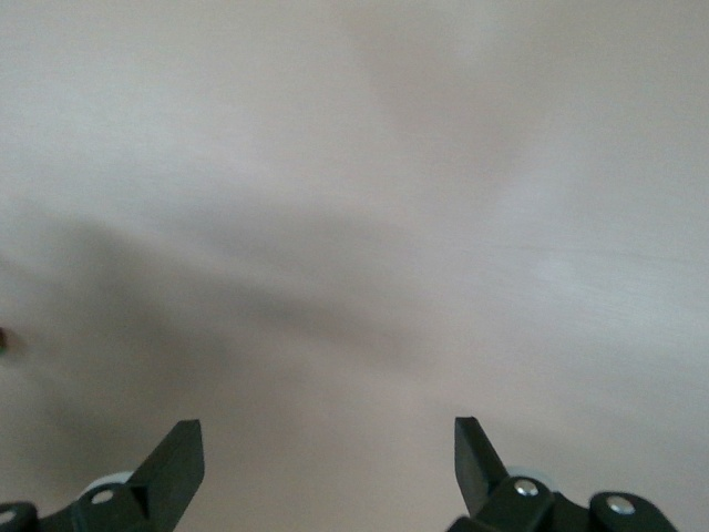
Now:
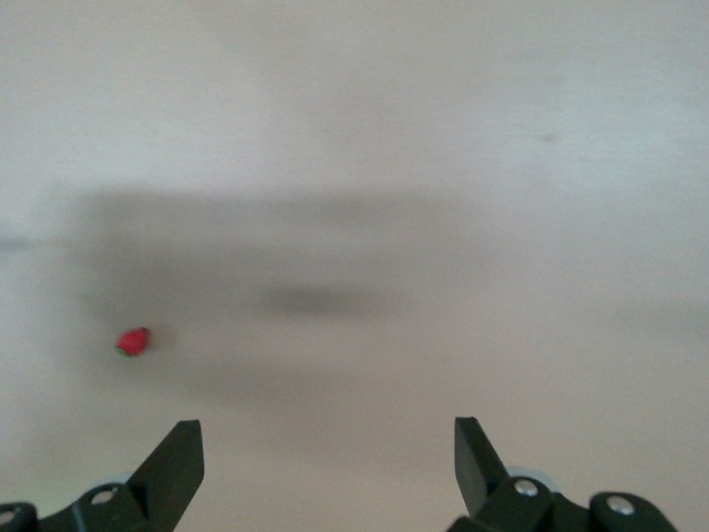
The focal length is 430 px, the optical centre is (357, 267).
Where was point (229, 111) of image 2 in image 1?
[355, 189]
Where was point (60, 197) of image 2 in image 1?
[43, 202]
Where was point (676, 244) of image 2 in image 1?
out of view
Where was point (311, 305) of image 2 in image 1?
[369, 488]
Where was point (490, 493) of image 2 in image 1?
on the gripper
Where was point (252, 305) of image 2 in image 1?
[279, 457]
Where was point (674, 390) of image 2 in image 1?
out of view
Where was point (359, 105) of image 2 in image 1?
[542, 254]
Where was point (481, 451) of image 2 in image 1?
on the gripper
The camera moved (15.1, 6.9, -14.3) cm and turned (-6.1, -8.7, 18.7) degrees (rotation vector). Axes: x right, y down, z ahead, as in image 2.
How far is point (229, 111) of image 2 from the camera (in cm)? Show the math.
Same point in image 1: (355, 189)
Lens distortion: small
Without the rotation = (355, 189) rotated by (6.1, 8.7, -18.7) degrees = (387, 135)
Shift in x = 387 - 229 = 158 px
Pixels from centre = 387 - 357 = 30 px
Depth = (focal length * move right - pixels from centre * move ahead) / shift = (430 * 15.1 - 30 * (-14.3)) / 158 = (6493 - (-429)) / 158 = 6922 / 158 = 43.8 cm
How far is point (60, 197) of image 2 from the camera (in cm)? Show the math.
Same point in image 1: (43, 202)
Lens distortion: small
Without the rotation = (43, 202) rotated by (6.1, 8.7, -18.7) degrees = (120, 250)
Shift in x = 120 - 60 = 60 px
Pixels from centre = 120 - 357 = -237 px
Depth = (focal length * move right - pixels from centre * move ahead) / shift = (430 * 15.1 - (-237) * (-14.3)) / 60 = (6493 - 3389.1) / 60 = 3103.9 / 60 = 51.7 cm
